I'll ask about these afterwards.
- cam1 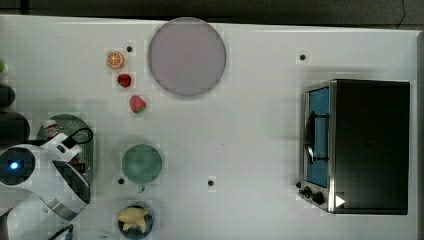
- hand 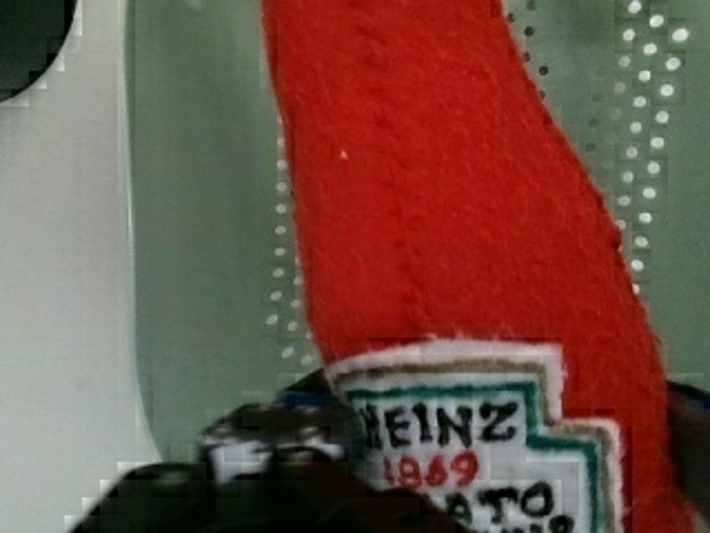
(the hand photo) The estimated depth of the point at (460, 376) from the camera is 5.1 in.
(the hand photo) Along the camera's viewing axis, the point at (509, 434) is 5.1 in out.
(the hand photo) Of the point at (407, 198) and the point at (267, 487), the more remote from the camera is the point at (407, 198).
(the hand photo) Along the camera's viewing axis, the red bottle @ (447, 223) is 5.3 in out.
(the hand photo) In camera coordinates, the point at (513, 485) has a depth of 5.1 in.
